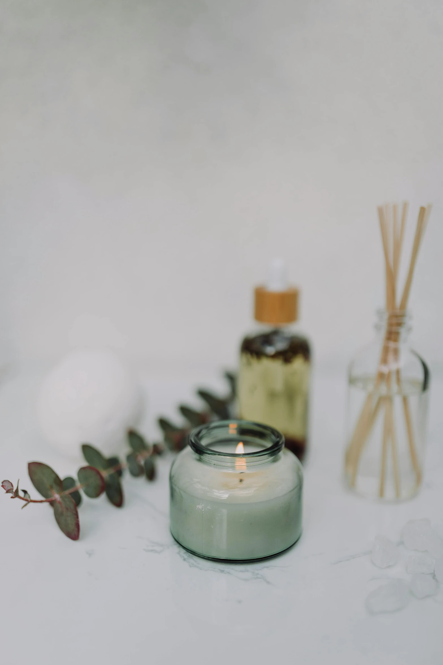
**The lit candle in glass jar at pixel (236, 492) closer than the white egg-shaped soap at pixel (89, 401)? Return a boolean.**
true

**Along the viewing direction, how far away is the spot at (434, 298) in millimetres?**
666 mm

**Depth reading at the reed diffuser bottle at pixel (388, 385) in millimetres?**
487 mm

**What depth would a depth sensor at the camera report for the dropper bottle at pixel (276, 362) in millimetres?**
525 mm

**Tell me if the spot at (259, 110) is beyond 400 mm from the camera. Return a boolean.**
true

